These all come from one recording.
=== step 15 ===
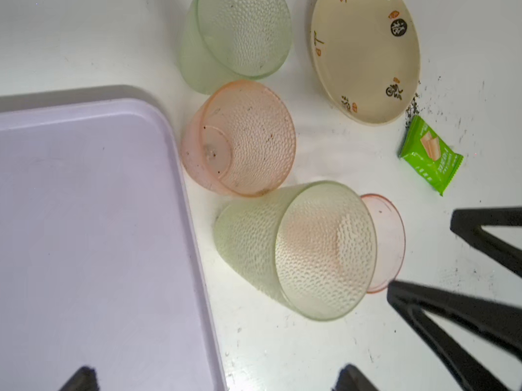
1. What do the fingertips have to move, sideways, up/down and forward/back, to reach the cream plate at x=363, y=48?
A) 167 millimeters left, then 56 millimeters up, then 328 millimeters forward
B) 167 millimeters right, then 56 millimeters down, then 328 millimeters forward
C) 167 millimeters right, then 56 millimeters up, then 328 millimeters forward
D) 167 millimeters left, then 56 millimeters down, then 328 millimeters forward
C) 167 millimeters right, then 56 millimeters up, then 328 millimeters forward
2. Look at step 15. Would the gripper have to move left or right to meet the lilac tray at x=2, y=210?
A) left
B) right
A) left
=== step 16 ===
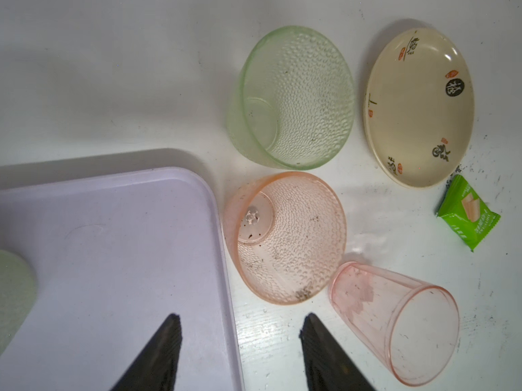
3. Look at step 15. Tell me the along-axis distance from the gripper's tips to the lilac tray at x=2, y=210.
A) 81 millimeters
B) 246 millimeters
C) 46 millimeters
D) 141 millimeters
D) 141 millimeters
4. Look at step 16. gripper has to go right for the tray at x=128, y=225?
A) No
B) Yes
A) No
